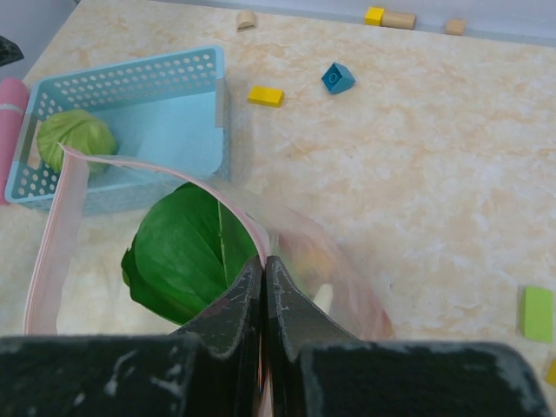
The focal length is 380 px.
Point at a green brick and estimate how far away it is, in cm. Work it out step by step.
Pixel: (537, 303)
Endpoints: (536, 339), (538, 287)
Size in the image = sqrt((538 - 536)**2 + (339 - 287)**2) = 52 px
Actual size ~ 5.4 cm
Depth = focal length * actual size / size in the image = 380 * 5.4 / 52 = 39.5 cm
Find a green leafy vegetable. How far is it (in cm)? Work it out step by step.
Pixel: (71, 128)
Endpoints: (37, 149), (106, 126)
Size in the image = sqrt((106 - 37)**2 + (149 - 126)**2) = 73 px
Actual size ~ 9.6 cm
Depth = focal length * actual size / size in the image = 380 * 9.6 / 73 = 50.0 cm
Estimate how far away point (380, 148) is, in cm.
51.0
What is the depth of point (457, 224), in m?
0.45
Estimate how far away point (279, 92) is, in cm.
56.3
